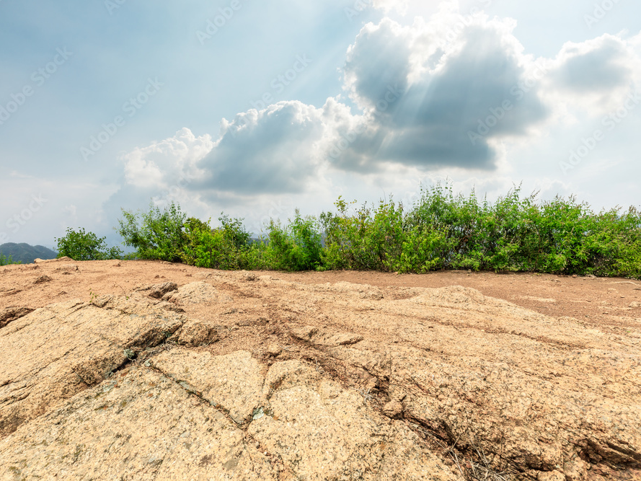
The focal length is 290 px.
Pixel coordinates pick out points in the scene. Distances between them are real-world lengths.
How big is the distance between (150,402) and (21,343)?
2267mm

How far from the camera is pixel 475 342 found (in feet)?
10.7

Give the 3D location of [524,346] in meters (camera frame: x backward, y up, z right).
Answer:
(-3.22, -1.15, 2.20)

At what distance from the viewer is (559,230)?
31.6ft

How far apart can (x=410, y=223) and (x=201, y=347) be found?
9.17 meters

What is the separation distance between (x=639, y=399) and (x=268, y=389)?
2.87m

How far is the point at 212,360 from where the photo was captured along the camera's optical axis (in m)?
2.77

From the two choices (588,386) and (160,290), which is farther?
(160,290)

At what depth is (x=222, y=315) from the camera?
12.7 ft

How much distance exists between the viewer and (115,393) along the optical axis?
239 cm

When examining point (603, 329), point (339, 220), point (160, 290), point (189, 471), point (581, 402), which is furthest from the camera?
point (339, 220)

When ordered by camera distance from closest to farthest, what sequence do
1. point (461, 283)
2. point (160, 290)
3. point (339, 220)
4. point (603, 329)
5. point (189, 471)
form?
point (189, 471) < point (603, 329) < point (160, 290) < point (461, 283) < point (339, 220)

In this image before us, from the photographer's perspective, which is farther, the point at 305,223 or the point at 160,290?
the point at 305,223

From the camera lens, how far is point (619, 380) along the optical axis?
2.53 m

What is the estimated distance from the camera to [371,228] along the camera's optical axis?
10630 millimetres

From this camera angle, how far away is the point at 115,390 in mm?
2419

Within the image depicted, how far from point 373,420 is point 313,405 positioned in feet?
1.48

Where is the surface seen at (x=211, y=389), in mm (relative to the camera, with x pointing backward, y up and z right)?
(-2382, -1241, -908)

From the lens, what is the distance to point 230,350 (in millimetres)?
2995

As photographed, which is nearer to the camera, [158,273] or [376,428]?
[376,428]

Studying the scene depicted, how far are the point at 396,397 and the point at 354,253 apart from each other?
867cm

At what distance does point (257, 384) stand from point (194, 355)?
2.76 feet

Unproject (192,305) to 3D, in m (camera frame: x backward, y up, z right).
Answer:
(-4.31, -0.98, -1.93)
